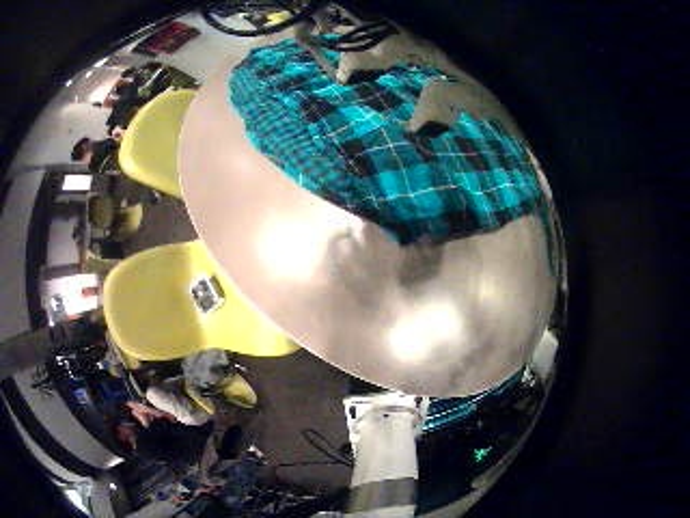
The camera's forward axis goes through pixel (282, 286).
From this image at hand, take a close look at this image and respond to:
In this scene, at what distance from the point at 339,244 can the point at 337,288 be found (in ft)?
0.129

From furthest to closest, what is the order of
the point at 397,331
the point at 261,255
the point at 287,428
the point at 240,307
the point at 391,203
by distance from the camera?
1. the point at 287,428
2. the point at 240,307
3. the point at 261,255
4. the point at 397,331
5. the point at 391,203

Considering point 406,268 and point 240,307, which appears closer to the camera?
point 406,268

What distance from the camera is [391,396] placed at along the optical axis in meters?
0.177

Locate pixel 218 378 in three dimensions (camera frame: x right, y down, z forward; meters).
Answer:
(-0.435, 0.648, 1.007)

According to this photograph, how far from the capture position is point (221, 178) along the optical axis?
178 mm

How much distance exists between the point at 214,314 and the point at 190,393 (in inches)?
29.21

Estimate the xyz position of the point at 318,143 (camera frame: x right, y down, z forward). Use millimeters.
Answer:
(35, -134, 116)

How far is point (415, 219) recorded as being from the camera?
0.091 metres

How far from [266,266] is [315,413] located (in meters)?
1.391

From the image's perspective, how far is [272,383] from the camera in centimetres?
117.5

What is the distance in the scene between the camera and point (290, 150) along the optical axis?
12.9 centimetres

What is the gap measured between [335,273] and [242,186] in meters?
0.143

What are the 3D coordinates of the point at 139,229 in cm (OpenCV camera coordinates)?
(-212.7, -86.8, 185.1)

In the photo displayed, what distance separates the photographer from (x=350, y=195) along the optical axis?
0.113 m

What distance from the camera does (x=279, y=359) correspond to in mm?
1114

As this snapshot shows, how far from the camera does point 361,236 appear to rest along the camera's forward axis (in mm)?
128

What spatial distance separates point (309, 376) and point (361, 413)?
95.0 cm

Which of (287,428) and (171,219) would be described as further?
(171,219)

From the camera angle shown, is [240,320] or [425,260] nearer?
[425,260]

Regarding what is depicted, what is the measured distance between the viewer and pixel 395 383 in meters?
0.131

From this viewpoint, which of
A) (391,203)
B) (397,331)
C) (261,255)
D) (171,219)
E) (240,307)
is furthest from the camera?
(171,219)

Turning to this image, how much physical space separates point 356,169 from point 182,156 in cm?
29.4
